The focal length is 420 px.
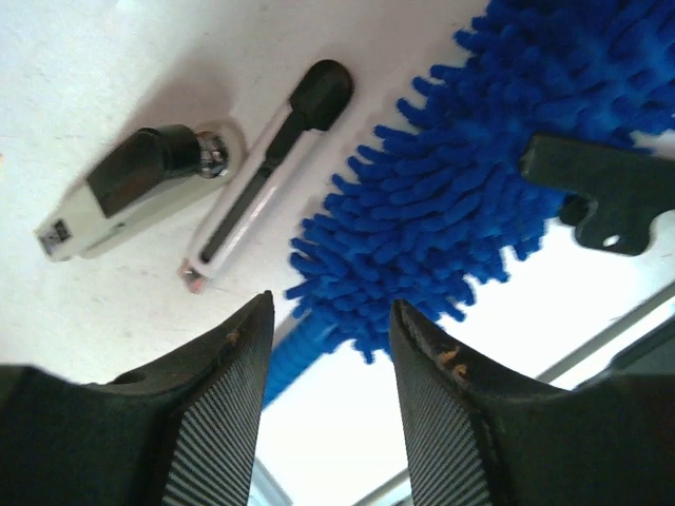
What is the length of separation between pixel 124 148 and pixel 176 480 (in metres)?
0.182

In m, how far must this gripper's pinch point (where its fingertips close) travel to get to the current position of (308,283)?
0.078

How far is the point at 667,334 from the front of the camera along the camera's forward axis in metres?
0.207

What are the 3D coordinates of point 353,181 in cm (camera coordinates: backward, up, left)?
(-23.5, 4.3, -1.0)

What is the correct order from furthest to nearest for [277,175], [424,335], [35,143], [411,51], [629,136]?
[35,143] → [277,175] → [411,51] → [629,136] → [424,335]

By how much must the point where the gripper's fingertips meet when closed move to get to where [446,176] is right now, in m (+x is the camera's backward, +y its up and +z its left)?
(-0.038, 0.054, -0.051)

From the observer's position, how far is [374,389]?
0.264 meters

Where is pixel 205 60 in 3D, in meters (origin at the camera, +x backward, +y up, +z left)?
(-0.242, 0.115, 0.076)

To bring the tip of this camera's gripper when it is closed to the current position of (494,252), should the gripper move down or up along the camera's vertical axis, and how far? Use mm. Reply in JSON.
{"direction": "up", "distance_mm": 20}

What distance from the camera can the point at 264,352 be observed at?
129mm

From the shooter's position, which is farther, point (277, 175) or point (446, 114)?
point (277, 175)

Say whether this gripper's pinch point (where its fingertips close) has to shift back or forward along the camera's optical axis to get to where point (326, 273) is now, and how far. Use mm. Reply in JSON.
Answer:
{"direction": "forward", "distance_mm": 69}

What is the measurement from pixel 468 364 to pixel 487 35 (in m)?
0.147

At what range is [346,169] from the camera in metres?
0.234

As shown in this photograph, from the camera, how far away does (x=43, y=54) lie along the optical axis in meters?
0.272

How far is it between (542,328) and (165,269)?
24.0cm

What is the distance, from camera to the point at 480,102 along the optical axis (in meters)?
0.175

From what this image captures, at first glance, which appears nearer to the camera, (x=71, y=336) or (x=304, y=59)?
(x=304, y=59)

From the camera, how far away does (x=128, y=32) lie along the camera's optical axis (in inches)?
9.88

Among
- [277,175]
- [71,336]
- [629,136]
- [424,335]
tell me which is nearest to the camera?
[424,335]

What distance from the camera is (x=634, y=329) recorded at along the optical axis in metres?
0.212

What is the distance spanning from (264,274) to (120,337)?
5.42 inches

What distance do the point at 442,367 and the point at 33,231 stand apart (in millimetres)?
343

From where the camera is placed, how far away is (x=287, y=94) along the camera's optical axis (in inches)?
9.17

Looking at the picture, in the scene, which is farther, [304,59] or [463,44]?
[304,59]

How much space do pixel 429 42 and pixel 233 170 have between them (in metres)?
0.127

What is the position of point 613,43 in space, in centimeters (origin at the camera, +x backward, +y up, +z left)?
(-15.7, 8.1, -10.5)
